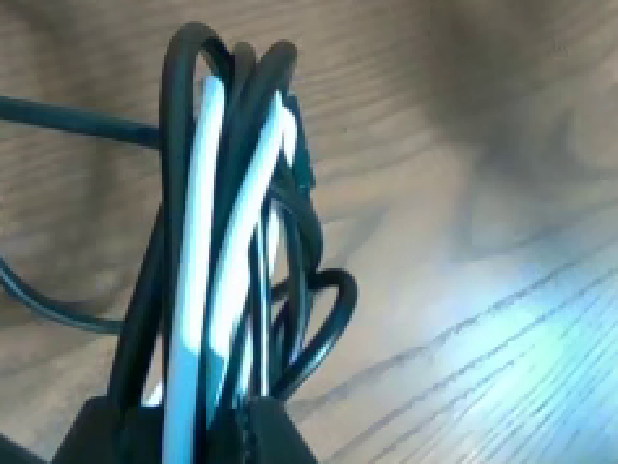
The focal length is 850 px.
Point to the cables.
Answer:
(228, 175)

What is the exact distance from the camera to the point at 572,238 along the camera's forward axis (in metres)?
0.461

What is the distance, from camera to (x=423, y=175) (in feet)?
1.249

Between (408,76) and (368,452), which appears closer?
(368,452)

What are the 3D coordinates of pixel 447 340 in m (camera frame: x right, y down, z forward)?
(0.058, 0.046, 0.387)

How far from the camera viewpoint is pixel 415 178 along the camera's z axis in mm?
378

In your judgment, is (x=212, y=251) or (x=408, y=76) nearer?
(x=212, y=251)

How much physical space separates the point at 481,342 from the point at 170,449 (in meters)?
0.335

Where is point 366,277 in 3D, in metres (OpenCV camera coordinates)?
(0.021, 0.018, 0.353)

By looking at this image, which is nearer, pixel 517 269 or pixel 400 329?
pixel 400 329

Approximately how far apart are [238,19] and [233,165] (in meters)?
0.222

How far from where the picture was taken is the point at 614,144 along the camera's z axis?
49.6 centimetres

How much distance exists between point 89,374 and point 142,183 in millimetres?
64

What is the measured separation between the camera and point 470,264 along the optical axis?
1.318 ft

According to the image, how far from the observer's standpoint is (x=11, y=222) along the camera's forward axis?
246 millimetres

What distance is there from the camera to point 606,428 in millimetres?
474

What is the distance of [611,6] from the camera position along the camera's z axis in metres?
0.503

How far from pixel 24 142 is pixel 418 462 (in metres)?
0.215
